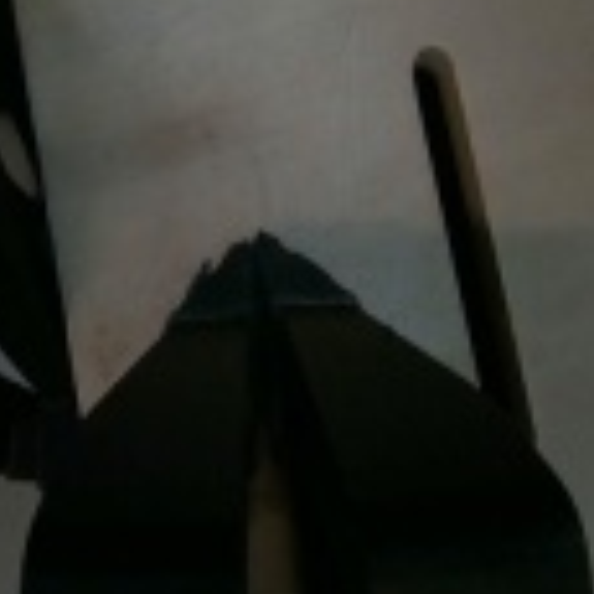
(1) Is the surface at x=209, y=12 less than 9.4 centimetres from the camera?
Solution: No.
(2) What is the depth value of the surface at x=173, y=260? No need to be exact.
Solution: 14 centimetres.
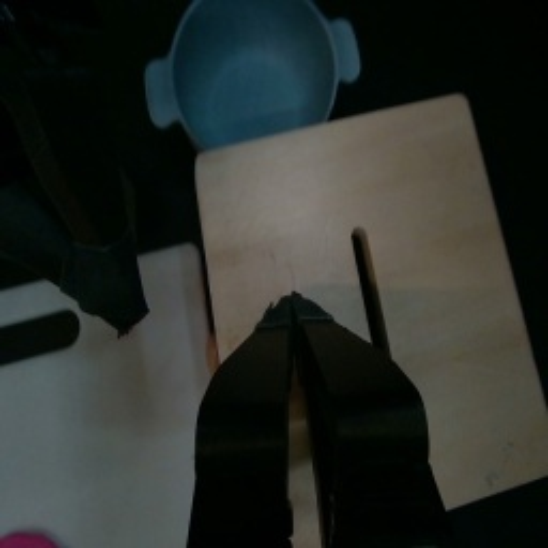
(3) Is the surface at x=328, y=294 less than 7 centimetres from the camera?
Solution: No.
(4) What is the depth value of the surface at x=242, y=431? No need to be exact.
Solution: 7 centimetres.
